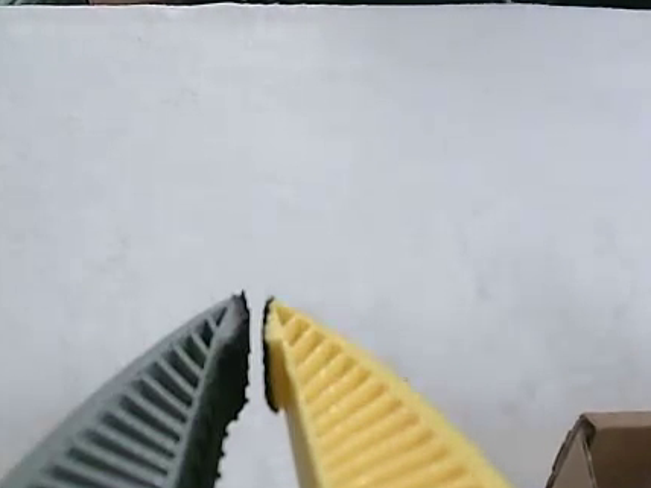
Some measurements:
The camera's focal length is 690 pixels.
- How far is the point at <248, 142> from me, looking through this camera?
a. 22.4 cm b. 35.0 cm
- b. 35.0 cm
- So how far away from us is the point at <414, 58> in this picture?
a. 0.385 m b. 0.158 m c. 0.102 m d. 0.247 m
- a. 0.385 m
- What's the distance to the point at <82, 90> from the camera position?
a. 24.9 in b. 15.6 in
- b. 15.6 in
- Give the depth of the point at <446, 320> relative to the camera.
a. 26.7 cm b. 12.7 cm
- a. 26.7 cm
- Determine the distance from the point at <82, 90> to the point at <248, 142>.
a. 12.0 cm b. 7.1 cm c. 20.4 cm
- a. 12.0 cm
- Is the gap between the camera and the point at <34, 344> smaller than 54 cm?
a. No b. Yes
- b. Yes
